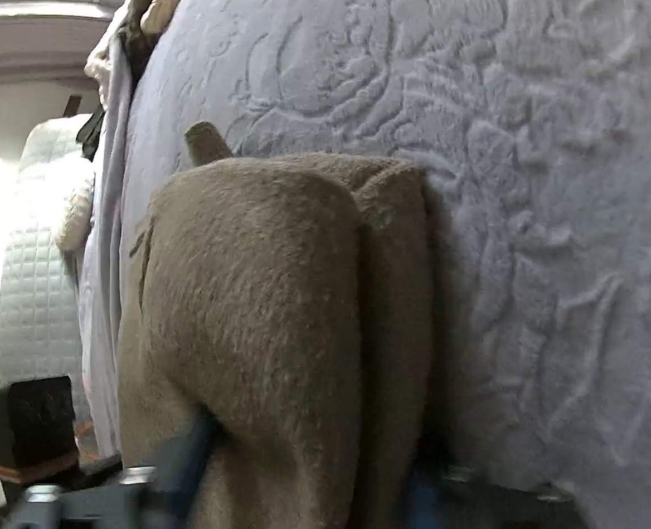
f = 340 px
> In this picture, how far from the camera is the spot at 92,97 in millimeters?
1636 mm.
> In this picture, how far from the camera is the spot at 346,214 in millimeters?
76 mm.
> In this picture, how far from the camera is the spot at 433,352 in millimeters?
73 mm.
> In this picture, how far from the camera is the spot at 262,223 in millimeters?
78 mm.
